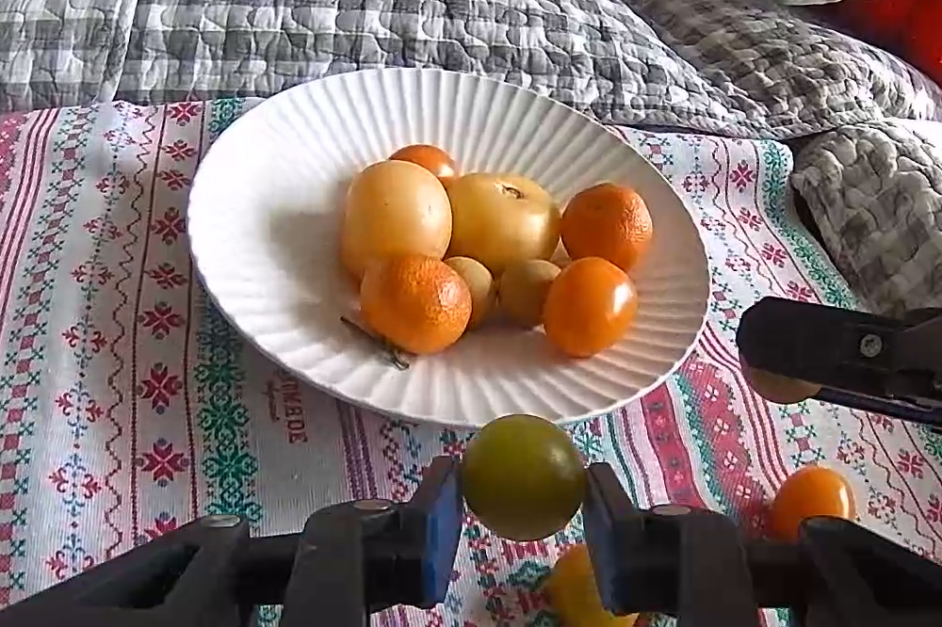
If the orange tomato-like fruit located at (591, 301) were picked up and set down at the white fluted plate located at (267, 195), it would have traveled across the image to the left.
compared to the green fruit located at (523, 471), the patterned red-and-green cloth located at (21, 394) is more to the left in this shot.
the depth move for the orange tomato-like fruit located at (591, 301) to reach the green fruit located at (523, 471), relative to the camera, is closer
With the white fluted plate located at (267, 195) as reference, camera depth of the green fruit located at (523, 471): closer.
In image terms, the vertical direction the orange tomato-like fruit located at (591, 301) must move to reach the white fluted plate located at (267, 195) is up.
